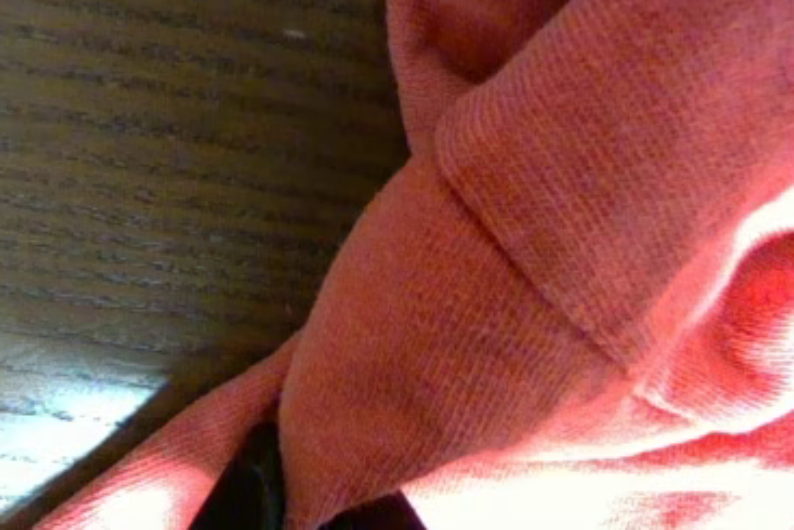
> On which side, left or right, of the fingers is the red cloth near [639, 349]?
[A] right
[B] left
[A] right
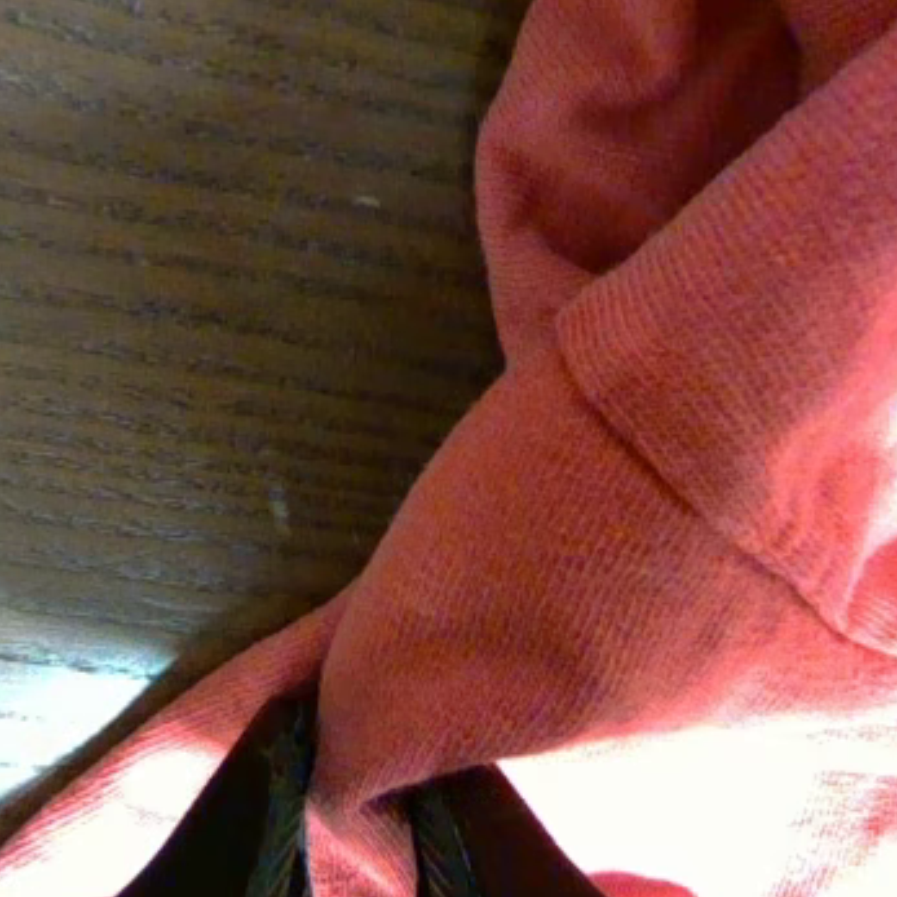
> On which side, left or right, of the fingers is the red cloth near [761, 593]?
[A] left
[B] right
[B] right
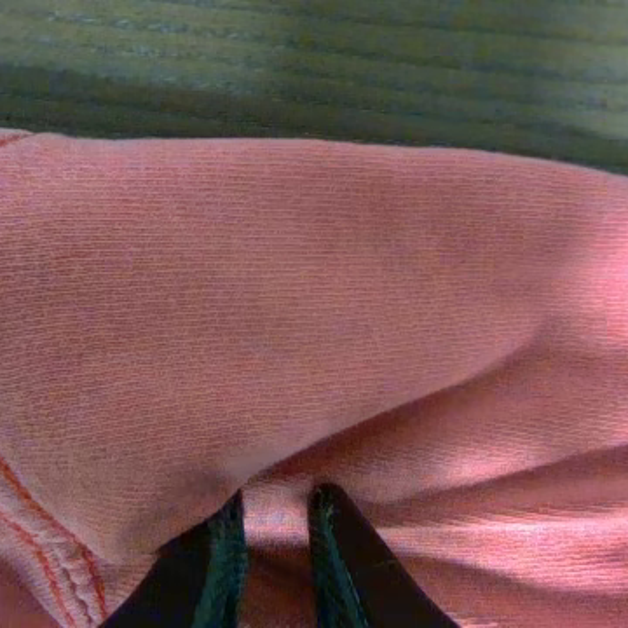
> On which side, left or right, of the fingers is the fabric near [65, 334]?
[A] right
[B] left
[B] left
